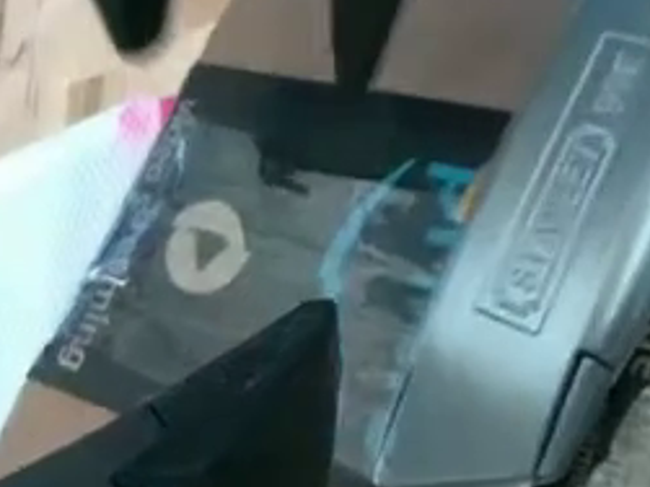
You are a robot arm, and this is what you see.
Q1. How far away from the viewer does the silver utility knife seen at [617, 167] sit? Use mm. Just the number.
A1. 118

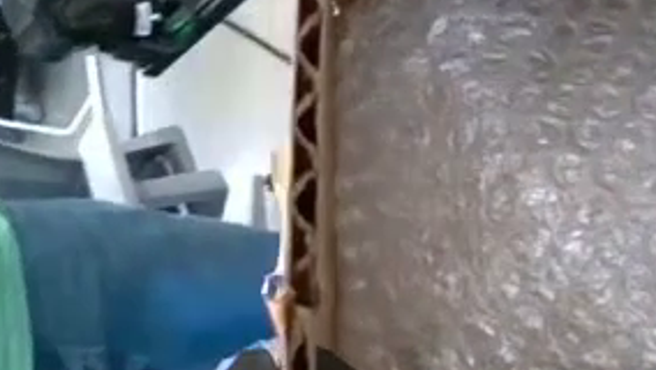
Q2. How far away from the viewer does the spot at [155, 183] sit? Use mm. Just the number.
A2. 1252

